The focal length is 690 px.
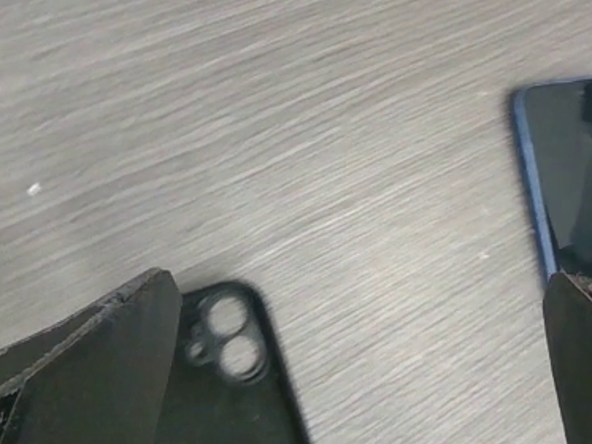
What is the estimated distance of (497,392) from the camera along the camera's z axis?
1.124 ft

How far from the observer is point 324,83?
32.6 cm

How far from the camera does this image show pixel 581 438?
0.119 meters

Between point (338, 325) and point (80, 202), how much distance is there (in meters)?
0.124

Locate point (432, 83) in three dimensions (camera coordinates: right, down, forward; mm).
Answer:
(71, -71, 344)

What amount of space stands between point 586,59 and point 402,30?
0.120 meters

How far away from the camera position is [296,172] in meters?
0.318

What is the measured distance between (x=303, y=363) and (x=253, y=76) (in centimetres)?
13.2

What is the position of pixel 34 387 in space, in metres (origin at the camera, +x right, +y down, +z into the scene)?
(-0.032, 0.020, 0.089)

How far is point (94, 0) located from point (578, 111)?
25.0cm

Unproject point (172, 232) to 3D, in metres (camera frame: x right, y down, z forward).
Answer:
(-0.051, 0.004, 0.300)

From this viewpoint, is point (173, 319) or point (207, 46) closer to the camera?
point (173, 319)

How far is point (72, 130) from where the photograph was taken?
0.954 feet

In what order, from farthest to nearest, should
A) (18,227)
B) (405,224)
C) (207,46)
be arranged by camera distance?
1. (405,224)
2. (207,46)
3. (18,227)

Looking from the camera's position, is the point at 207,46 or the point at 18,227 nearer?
the point at 18,227

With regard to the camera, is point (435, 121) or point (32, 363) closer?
point (32, 363)

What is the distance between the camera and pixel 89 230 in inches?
11.42

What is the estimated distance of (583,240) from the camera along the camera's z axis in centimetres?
35.9

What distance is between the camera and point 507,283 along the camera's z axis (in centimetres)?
34.9

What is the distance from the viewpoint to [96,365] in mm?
107

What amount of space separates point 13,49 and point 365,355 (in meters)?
0.199

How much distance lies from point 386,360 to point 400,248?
2.13 inches

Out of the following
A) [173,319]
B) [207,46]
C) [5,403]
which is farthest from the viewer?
[207,46]
